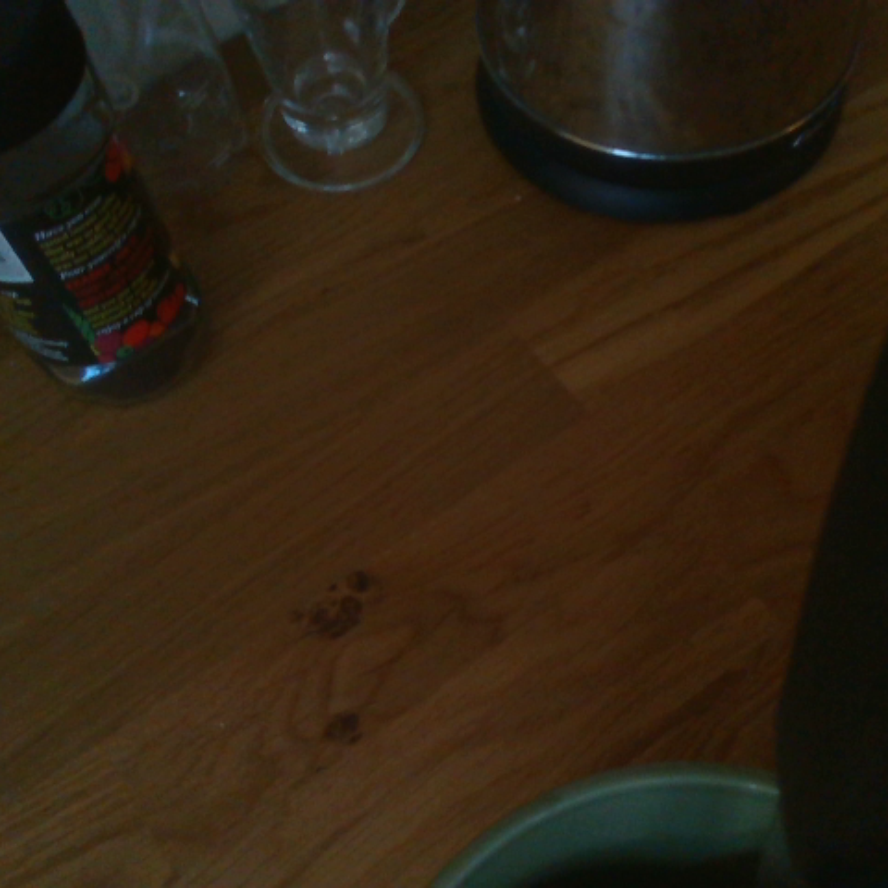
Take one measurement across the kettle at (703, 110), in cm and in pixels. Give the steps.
True size: about 14.9 cm
Edge pixels: (480, 110), (840, 110)
Apparent size = 840 - 480 = 360 px
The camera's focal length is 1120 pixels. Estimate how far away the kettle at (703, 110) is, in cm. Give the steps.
Distance from the camera = focal length * true size / apparent size = 1120 * 14.9 / 360 = 46.4 cm
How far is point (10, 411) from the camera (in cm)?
42.5
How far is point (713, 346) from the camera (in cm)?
43.7
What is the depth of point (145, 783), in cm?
36.0
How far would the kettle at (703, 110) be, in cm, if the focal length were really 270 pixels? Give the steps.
Distance from the camera = focal length * true size / apparent size = 270 * 14.9 / 360 = 11.2 cm
